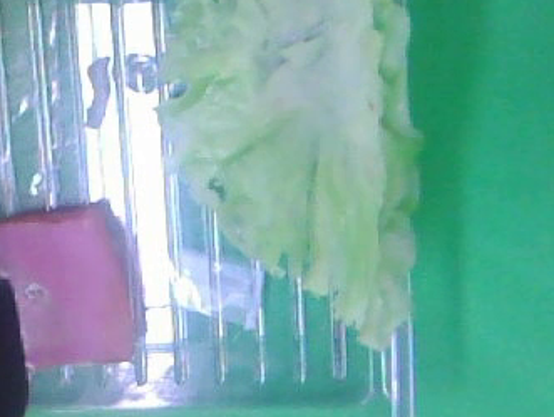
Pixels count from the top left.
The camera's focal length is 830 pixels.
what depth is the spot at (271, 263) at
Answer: About 9.1 inches
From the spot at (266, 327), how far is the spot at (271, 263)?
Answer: About 0.8 inches
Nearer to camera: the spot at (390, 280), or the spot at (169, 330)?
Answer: The spot at (390, 280)
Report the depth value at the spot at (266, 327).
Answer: About 9.4 inches
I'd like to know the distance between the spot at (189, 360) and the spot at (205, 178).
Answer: About 2.1 inches
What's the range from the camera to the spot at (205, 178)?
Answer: About 9.0 inches
